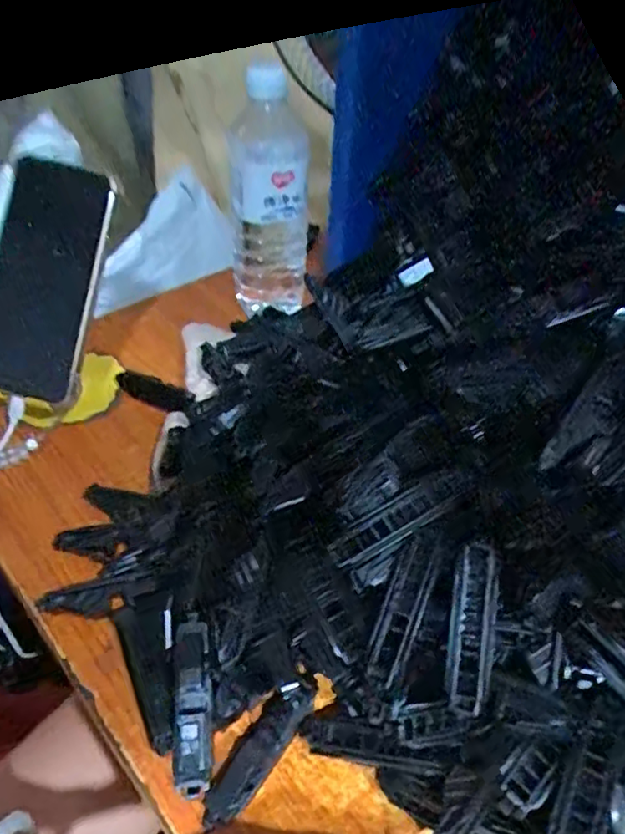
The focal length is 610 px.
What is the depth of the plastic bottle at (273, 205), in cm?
54.7
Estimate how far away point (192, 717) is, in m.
0.295
